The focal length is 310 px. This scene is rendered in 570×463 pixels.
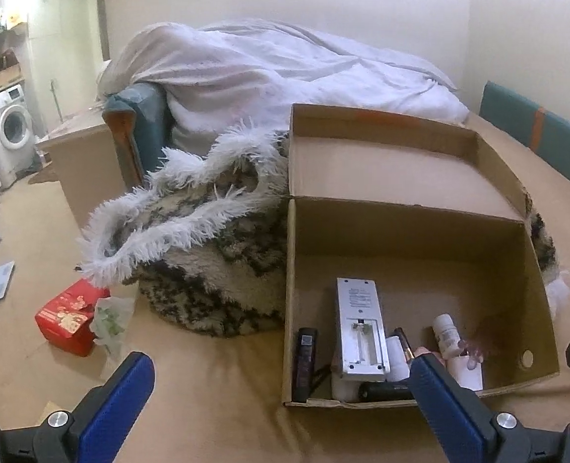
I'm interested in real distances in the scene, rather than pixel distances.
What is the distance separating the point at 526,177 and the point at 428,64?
1.014m

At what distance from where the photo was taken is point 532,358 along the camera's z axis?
236mm

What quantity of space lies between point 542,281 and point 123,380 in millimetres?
371

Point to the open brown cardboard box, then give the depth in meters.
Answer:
(414, 244), 0.337 meters

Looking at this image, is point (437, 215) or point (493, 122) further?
point (493, 122)

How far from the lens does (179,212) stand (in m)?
0.357

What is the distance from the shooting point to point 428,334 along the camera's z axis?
31.1cm

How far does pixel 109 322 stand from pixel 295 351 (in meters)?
0.607

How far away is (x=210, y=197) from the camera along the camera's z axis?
357mm

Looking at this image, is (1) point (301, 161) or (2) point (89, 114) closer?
(1) point (301, 161)

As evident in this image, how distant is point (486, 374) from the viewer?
27.4cm

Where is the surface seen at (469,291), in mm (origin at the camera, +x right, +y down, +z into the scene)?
(240, 72, 341)

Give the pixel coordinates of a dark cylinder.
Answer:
(384,391)

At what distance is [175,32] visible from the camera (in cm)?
51.3

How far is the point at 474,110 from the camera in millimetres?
1511

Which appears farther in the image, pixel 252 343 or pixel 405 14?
pixel 405 14

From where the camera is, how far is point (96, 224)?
356mm

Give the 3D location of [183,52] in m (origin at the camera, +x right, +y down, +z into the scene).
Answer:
(-0.200, -0.365, 0.517)

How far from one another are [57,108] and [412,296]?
329.2cm
